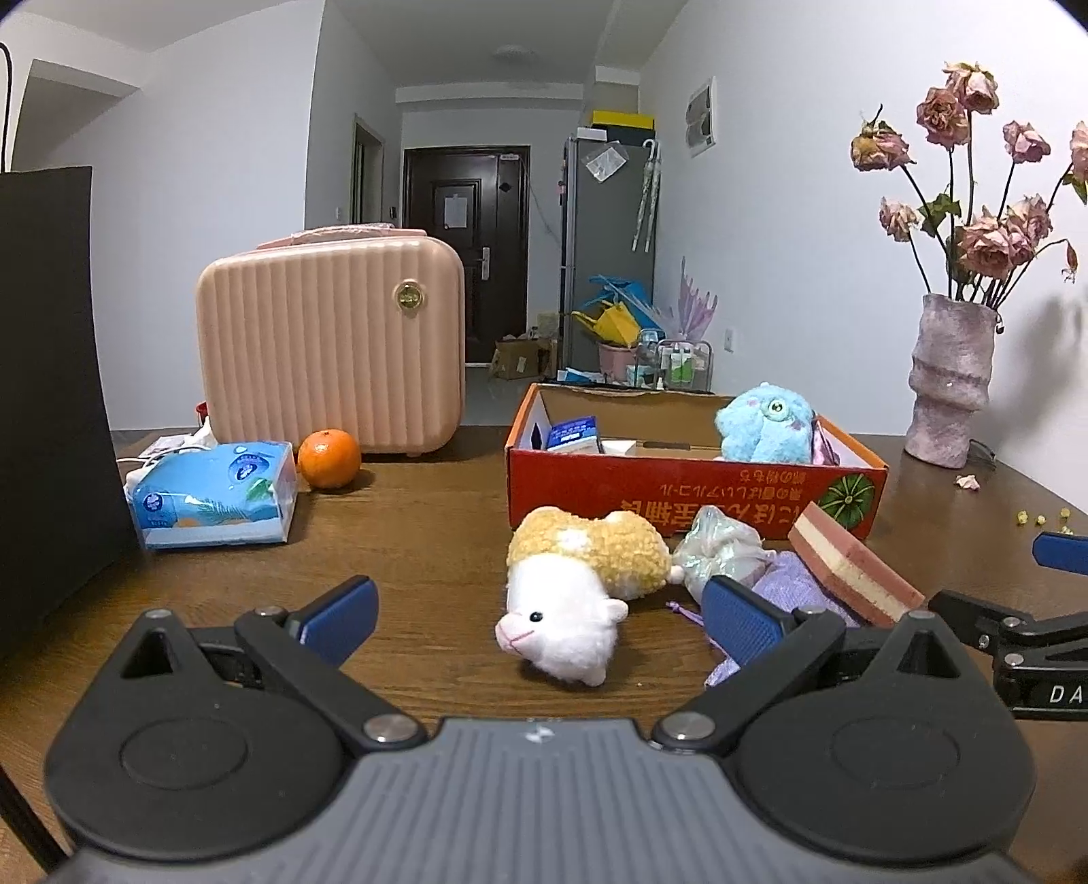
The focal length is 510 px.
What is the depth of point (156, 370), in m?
2.469
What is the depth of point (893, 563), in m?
0.353
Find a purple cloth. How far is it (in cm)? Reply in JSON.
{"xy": [787, 584], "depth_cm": 26.8}
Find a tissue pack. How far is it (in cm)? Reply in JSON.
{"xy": [221, 495], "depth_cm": 34.1}
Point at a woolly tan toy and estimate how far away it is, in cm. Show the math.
Location: (625, 551)
Edges: (519, 526), (682, 572)
Size in pixels = √((682 - 519)² + (572 - 526)²) = 169 px
Real size ≈ 10.8 cm
Depth = focal length × real size / size in pixels = 510 × 10.8 / 169 = 32.6 cm
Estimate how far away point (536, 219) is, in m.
4.415
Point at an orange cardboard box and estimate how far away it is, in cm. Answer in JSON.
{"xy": [659, 470], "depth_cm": 37.8}
